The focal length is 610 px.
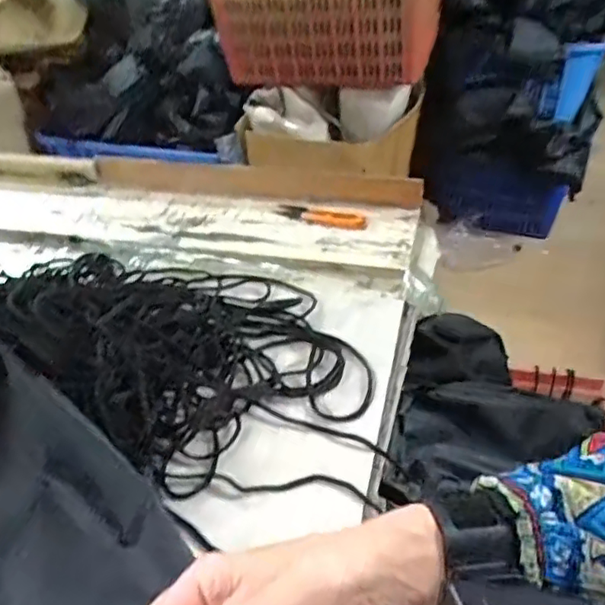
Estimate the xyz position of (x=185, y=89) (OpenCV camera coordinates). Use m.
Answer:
(-0.329, -0.598, 1.713)

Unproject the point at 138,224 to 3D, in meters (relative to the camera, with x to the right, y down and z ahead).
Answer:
(-0.171, -0.081, 0.633)

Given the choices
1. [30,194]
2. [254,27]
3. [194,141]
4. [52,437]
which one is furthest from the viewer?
[194,141]

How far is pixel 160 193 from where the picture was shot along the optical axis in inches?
25.95

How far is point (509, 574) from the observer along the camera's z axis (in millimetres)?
284

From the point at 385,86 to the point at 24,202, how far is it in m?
0.958

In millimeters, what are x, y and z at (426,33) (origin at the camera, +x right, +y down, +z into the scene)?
(268, -580, 1318)

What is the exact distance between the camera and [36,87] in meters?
1.835

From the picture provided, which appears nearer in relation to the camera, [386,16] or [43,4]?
[386,16]

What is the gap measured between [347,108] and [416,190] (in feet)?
3.606

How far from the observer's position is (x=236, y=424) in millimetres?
435

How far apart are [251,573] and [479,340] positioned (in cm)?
79.8

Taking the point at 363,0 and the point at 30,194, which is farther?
the point at 363,0

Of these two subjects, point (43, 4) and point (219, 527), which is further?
point (43, 4)

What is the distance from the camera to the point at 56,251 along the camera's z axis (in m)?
0.622

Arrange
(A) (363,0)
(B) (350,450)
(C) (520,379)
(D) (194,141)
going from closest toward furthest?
1. (B) (350,450)
2. (C) (520,379)
3. (A) (363,0)
4. (D) (194,141)

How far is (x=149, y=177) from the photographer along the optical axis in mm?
684

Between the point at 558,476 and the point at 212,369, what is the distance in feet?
0.840

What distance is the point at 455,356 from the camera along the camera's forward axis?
1.024 meters

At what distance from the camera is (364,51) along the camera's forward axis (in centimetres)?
135.1

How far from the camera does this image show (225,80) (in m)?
1.617

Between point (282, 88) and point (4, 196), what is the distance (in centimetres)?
95.5

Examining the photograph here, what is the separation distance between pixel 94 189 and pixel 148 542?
0.458 metres
